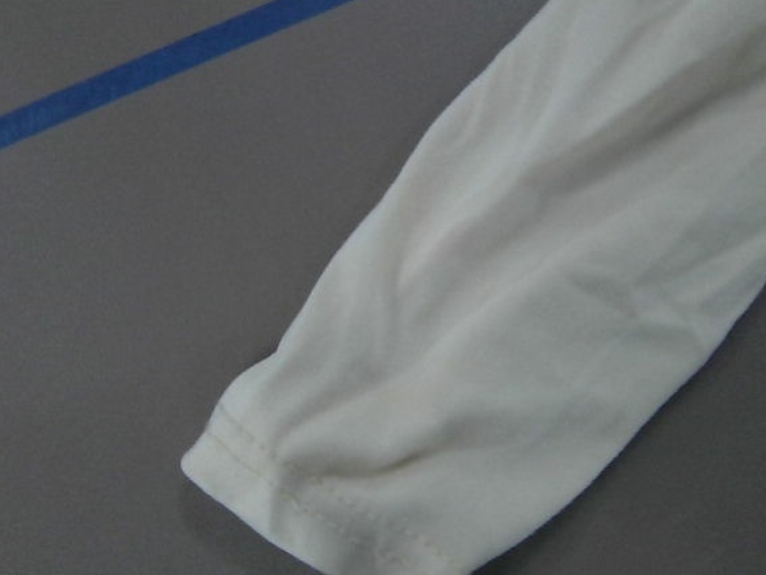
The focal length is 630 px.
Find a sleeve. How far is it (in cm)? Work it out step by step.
Pixel: (576, 232)
Endpoints: (410, 160), (688, 376)
Apparent size = sqrt((688 - 410)**2 + (376 - 160)**2) = 352 px
Actual size ~ 9.2 cm
Distance = focal length * actual size / apparent size = 630 * 9.2 / 352 = 16.5 cm
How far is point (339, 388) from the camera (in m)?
0.159
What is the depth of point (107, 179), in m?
0.180
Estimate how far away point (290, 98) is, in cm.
18.3
